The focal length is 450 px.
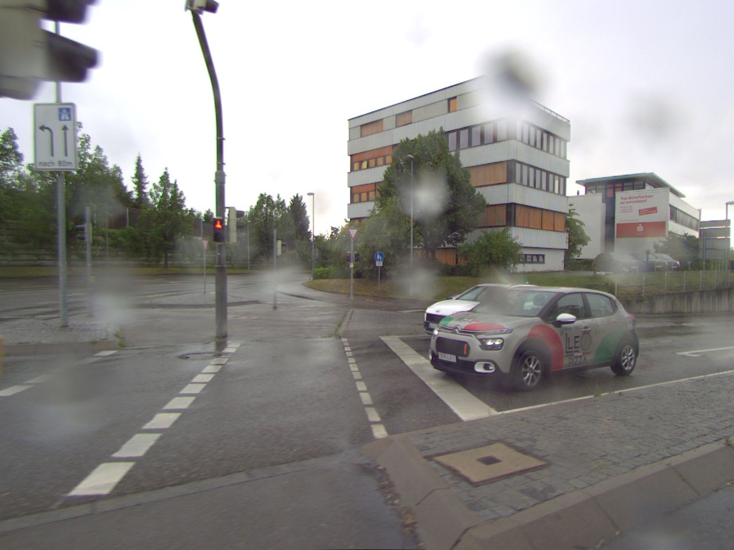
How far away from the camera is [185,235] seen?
64.1 meters

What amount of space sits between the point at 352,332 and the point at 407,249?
1914 centimetres

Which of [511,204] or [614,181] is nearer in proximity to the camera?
[511,204]

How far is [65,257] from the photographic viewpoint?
4071 cm

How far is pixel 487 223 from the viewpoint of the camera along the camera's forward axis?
3572cm

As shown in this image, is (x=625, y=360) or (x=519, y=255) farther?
(x=519, y=255)

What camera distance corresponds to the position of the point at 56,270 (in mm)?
38524

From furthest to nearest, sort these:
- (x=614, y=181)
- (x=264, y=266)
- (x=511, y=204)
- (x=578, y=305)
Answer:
(x=264, y=266)
(x=614, y=181)
(x=511, y=204)
(x=578, y=305)

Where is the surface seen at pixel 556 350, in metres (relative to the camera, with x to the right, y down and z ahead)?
(2.85, 1.10, 6.76)

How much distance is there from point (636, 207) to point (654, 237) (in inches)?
169

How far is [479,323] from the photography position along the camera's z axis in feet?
21.1

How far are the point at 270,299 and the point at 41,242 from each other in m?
34.8

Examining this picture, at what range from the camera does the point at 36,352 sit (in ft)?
27.6

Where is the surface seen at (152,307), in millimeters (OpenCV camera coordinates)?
(-7431, 1101, 15805)

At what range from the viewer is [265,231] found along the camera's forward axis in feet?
259

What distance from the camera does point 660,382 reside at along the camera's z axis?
20.2ft

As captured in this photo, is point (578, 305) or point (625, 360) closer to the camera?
point (578, 305)

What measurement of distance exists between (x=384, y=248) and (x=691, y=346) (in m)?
19.0

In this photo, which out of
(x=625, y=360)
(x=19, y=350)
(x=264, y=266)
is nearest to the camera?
(x=625, y=360)

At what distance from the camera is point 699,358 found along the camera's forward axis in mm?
9138

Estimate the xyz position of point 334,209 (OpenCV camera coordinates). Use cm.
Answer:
(-190, -366, 2639)

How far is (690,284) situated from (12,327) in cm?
3517

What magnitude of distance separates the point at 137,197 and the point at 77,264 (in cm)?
2047
